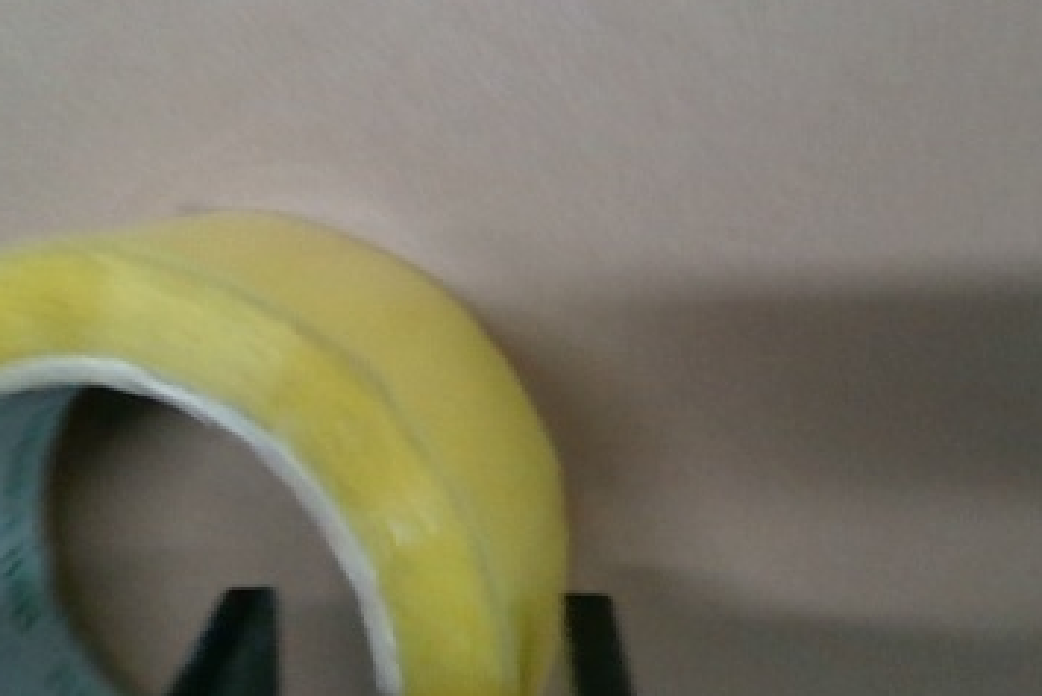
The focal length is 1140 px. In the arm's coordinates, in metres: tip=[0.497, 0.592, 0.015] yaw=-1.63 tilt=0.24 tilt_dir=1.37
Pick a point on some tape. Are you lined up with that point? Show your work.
Tape: at (430, 506)
Going straight down, the gripper lands at: (422, 658)
Error right in the image ≈ 0.009 m
Error up in the image ≈ 0.031 m
Image right, in the arm's axes = (cos(yaw), sin(yaw)) = (cos(-1.63), sin(-1.63)) = (-0.059, -0.998)
Image up, in the arm's axes = (-sin(yaw), cos(yaw)) = (0.998, -0.059)
Move = error right · image right + error up · image up = 0.009 · (-0.059, -0.998) + 0.031 · (0.998, -0.059) = (0.030, -0.011) m
New position = tip + move = (0.497, 0.592) + (0.030, -0.011) = (0.527, 0.581) m
Length of the move = √(0.030² + (-0.011)²) = 0.032 m
Lined up (within 0.02 m)? 0.032 ≥ 0.02, so no
